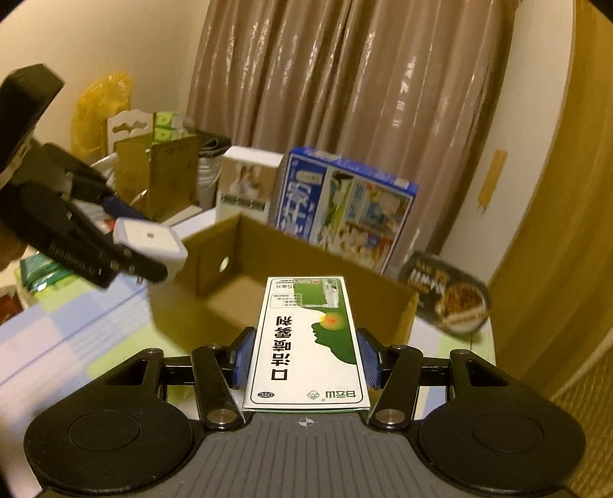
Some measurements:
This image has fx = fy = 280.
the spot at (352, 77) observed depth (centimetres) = 117.7
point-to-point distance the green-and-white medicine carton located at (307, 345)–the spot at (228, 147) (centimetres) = 166.6
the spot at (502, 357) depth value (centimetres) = 68.2
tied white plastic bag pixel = No tied white plastic bag in this image.
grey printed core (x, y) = No grey printed core in view.
